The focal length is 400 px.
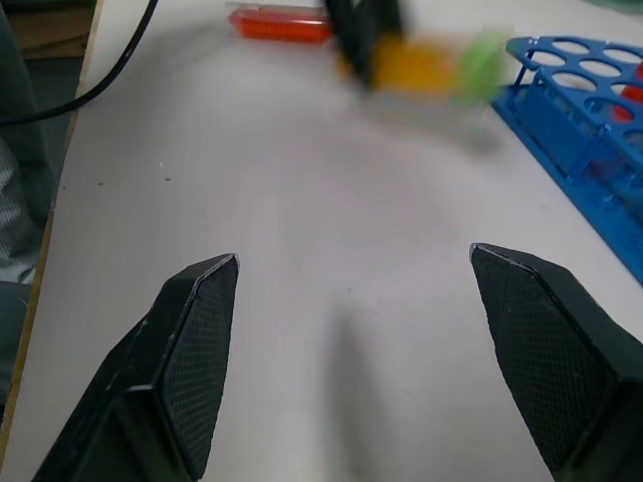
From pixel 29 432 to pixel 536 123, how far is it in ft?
1.035

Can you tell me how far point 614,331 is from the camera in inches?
2.43

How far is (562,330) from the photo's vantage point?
65 millimetres

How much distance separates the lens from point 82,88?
28.6cm

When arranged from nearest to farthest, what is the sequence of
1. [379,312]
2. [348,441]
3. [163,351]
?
[163,351]
[348,441]
[379,312]

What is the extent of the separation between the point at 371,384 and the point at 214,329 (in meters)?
0.094

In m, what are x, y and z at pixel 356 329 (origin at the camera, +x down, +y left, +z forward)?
(0.038, -0.017, 0.171)

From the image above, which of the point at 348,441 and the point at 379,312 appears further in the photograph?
the point at 379,312

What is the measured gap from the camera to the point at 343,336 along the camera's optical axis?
16.9cm

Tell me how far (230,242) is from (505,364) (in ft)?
0.473

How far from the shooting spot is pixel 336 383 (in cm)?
15.5

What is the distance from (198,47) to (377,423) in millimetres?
328

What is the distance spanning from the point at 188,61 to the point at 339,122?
0.466 ft

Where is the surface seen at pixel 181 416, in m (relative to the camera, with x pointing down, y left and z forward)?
(0.028, 0.021, 0.063)

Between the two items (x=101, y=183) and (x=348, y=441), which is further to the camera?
(x=101, y=183)

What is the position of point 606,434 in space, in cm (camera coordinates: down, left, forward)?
(2.9, -4.3, 5.9)

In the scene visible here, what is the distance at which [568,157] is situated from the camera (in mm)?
240

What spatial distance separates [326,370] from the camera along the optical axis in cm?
15.8

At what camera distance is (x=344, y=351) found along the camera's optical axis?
0.164 meters

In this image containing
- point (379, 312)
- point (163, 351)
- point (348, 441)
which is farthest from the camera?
point (379, 312)

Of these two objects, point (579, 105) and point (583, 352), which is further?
point (579, 105)

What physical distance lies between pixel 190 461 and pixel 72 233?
0.569 feet

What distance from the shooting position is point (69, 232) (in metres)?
0.200
